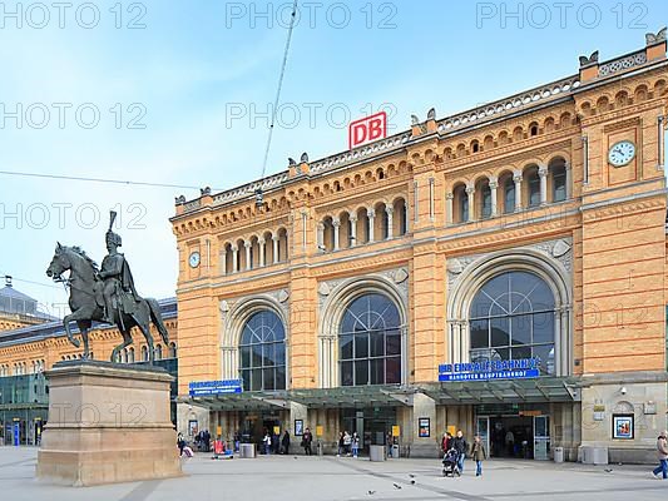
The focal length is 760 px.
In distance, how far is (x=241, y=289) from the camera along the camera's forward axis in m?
51.5

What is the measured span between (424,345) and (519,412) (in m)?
5.96

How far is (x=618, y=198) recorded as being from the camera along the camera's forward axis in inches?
1337

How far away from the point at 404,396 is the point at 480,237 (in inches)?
373

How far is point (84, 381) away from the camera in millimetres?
24250

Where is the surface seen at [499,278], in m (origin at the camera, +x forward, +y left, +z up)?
(38.91, -8.56, -1.46)

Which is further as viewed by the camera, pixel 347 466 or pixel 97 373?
pixel 347 466

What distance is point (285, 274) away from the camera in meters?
48.7

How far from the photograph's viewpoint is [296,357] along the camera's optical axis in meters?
46.5

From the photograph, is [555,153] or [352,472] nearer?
[352,472]

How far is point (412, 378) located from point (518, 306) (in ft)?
23.1

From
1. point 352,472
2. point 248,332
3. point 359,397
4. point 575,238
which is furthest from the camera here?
point 248,332

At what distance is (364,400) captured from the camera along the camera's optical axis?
42225 mm

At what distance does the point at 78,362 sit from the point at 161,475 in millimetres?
5050

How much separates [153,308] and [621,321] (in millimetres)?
20069

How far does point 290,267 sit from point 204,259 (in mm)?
8808

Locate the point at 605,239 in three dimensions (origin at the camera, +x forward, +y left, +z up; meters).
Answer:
(34.21, -12.40, 0.49)

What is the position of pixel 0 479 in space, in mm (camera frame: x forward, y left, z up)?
(26382, 11544, -7922)

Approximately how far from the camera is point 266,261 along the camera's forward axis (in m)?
51.0

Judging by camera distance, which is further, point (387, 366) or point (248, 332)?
point (248, 332)

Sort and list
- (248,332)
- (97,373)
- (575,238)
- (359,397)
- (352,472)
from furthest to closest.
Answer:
(248,332) → (359,397) → (575,238) → (352,472) → (97,373)

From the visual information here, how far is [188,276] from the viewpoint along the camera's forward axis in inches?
2179

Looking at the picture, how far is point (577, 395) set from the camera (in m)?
34.1
